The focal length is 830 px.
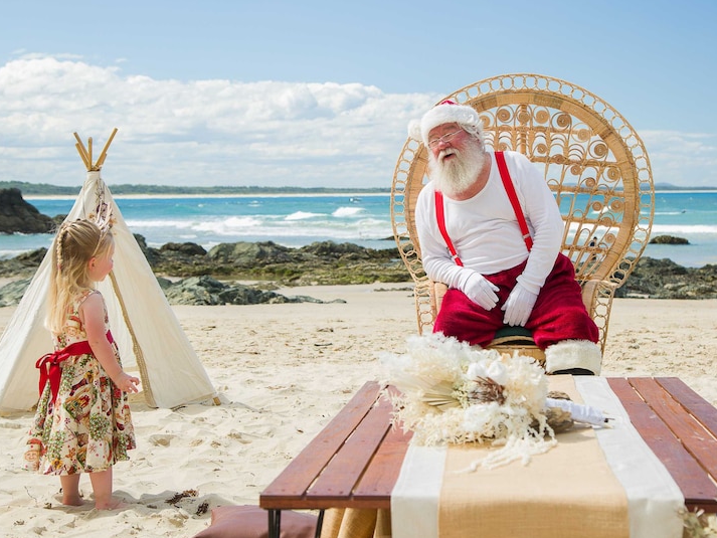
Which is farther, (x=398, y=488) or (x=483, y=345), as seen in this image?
(x=483, y=345)

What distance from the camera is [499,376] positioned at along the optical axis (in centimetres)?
261

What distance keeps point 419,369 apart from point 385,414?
1.32 ft

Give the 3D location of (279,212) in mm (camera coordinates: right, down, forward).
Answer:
(-4975, -3530, 51878)

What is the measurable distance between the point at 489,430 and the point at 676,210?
46.2 metres

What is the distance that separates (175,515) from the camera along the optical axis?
12.3ft

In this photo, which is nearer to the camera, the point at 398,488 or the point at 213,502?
the point at 398,488

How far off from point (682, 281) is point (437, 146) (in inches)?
570

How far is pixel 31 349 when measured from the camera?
5.61m

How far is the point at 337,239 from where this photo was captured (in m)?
34.8

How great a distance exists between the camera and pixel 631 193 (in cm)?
543

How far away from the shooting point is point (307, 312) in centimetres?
1236

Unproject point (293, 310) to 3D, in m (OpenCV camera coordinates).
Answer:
(-0.99, 0.63, 12.59)

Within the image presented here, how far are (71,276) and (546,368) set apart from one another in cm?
235

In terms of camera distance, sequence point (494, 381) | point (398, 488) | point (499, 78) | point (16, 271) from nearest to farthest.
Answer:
point (398, 488)
point (494, 381)
point (499, 78)
point (16, 271)

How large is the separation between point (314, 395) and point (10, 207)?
35735 millimetres

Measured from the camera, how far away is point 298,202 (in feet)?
213

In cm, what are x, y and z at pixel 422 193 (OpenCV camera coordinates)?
(39, -46, 506)

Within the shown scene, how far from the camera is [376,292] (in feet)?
51.7

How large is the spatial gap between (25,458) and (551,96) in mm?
3843

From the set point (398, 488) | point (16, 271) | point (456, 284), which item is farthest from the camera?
point (16, 271)

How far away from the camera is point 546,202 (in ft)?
15.3

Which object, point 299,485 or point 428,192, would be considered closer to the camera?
point 299,485
